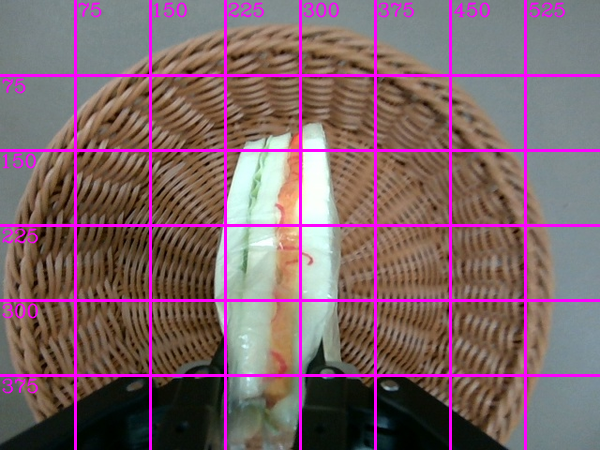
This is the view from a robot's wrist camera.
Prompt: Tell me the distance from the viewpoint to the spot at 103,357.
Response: 22.3 centimeters.

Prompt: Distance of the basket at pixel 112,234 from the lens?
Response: 22.7 centimeters.

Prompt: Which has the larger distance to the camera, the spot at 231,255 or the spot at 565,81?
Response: The spot at 565,81.

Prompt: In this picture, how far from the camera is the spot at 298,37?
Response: 18.3 centimeters.

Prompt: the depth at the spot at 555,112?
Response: 24.7 centimeters.

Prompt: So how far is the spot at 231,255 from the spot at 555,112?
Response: 24.3 centimeters.

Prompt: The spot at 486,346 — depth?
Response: 21.5 centimeters.

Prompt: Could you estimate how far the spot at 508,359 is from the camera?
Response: 20.3 centimeters.

